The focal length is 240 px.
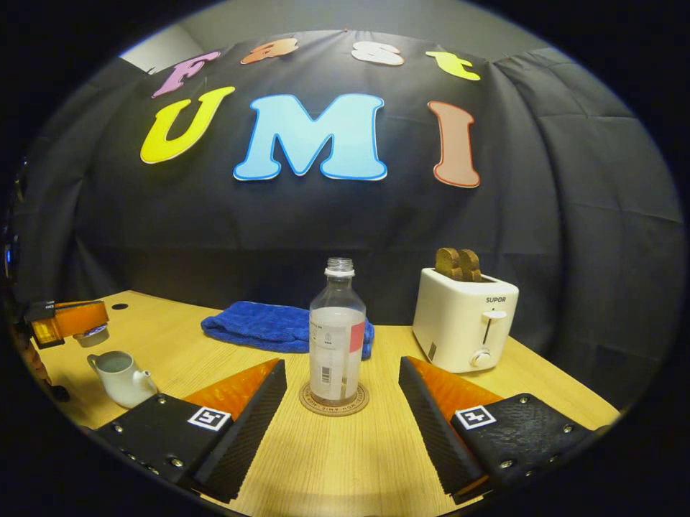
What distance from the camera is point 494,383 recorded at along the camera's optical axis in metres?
0.25

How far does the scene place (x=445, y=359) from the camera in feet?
0.94

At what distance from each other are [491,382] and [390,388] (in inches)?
6.61

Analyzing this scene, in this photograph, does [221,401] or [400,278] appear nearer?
[221,401]

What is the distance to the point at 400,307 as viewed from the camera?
528 mm

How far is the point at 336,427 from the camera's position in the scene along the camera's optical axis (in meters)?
0.19

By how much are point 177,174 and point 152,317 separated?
433 millimetres

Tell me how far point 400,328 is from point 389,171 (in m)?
0.42

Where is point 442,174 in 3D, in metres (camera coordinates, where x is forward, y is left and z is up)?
(0.494, -0.241, 0.236)

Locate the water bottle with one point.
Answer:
[337,337]

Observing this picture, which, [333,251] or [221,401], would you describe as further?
[333,251]

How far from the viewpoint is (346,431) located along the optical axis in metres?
0.18

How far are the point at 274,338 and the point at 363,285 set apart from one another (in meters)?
0.24

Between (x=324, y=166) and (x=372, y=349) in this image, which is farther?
(x=324, y=166)

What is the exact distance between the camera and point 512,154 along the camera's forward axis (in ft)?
1.59

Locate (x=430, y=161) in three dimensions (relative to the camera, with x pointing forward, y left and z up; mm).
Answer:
(491, -212, 272)

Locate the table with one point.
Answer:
(326, 459)

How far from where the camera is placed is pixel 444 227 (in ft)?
1.66

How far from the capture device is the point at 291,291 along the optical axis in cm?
51.2
